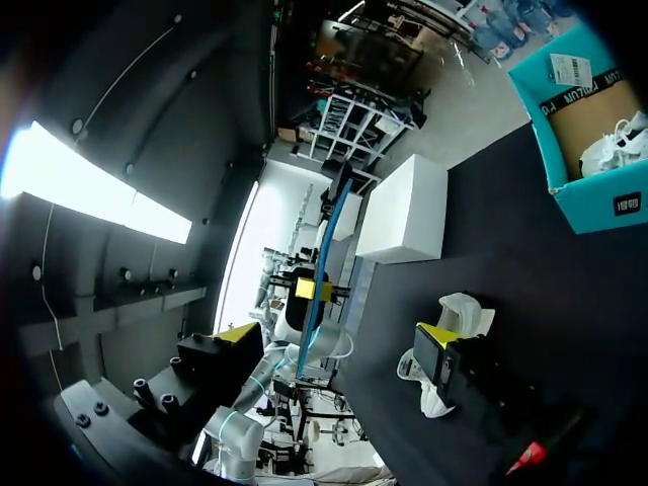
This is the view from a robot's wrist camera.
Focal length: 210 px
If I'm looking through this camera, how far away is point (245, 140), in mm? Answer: about 4267 mm
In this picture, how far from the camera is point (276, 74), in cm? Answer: about 278.9 cm
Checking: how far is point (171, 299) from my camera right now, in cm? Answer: about 264.7 cm
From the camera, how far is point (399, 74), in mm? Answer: about 3638 mm
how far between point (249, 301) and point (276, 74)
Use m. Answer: about 4.726 m
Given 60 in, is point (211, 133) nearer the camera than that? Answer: no
